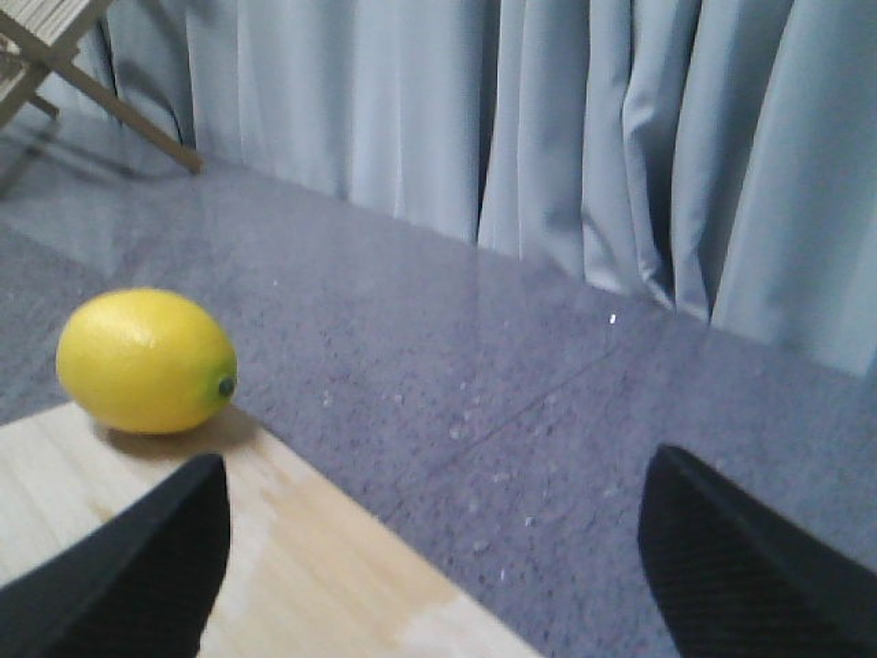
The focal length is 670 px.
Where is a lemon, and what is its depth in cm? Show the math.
Pixel: (144, 359)
Edges: (147, 288), (147, 433)
Size in pixels = 433 - 288 = 145 px
Real size ≈ 6.5 cm
Depth = focal length · real size / size in pixels = 670 · 6.5 / 145 = 30.0 cm
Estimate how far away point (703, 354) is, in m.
0.463
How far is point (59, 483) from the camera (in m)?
0.282
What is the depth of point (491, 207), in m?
0.624
